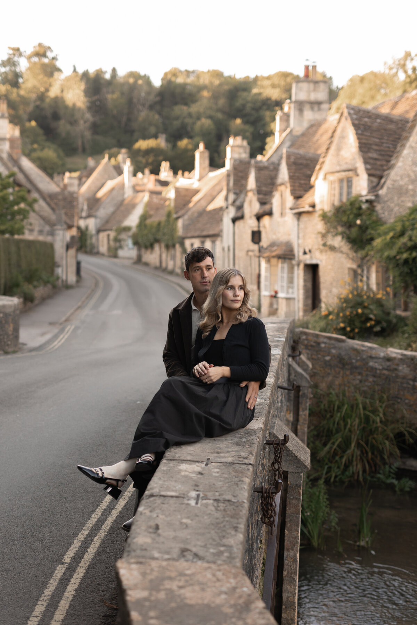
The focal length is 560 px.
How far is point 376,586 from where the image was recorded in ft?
29.7

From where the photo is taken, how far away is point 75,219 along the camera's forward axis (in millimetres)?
43562

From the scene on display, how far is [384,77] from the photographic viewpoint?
39.3 meters

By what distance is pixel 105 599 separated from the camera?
421 cm

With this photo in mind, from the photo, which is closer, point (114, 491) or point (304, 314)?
point (114, 491)

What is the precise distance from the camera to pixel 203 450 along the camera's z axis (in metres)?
3.99

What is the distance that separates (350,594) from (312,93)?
95.4ft

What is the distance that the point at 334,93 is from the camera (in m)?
78.1

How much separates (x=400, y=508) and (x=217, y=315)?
950cm

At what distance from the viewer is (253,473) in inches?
150

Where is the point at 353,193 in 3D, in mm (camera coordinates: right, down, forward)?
(5314, -4372, 20641)

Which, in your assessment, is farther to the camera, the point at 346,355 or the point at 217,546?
the point at 346,355

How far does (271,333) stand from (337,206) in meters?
12.4

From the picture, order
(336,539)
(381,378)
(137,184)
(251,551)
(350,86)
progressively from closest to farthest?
(251,551) < (336,539) < (381,378) < (350,86) < (137,184)

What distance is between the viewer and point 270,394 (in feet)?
18.4

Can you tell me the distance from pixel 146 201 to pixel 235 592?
59.0 meters

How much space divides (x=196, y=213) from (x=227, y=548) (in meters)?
45.7

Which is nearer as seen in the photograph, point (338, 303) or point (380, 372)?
point (380, 372)

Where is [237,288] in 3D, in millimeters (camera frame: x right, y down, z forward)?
(240, -198, 4613)

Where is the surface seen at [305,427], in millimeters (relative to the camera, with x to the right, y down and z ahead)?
(2018, 2387, 11711)

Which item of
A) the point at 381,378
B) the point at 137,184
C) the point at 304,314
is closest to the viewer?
the point at 381,378

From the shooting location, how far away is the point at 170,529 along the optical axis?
9.43ft

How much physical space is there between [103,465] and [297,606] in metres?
4.01
